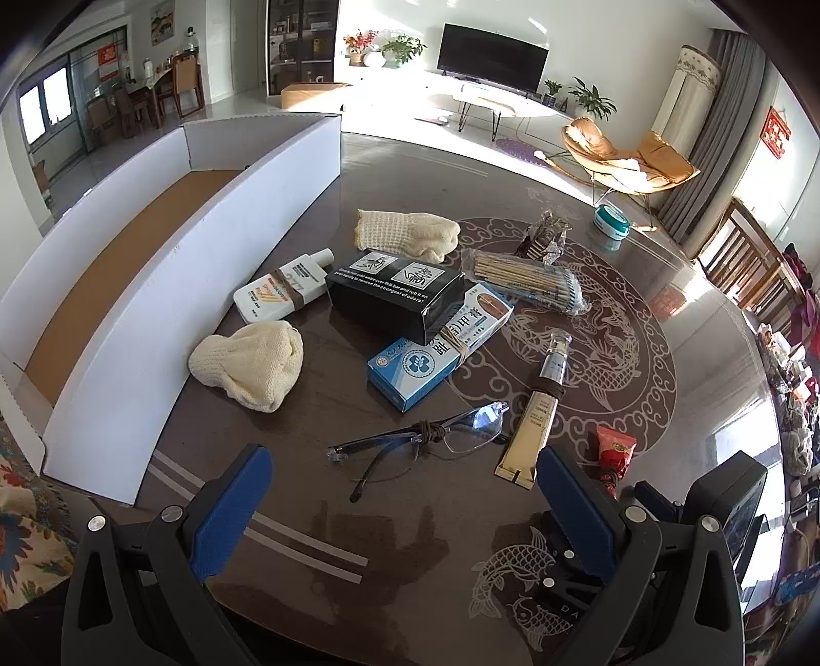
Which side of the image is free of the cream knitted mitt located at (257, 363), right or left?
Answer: right
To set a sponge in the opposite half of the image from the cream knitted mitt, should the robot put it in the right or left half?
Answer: right
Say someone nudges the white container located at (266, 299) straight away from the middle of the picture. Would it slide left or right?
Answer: left
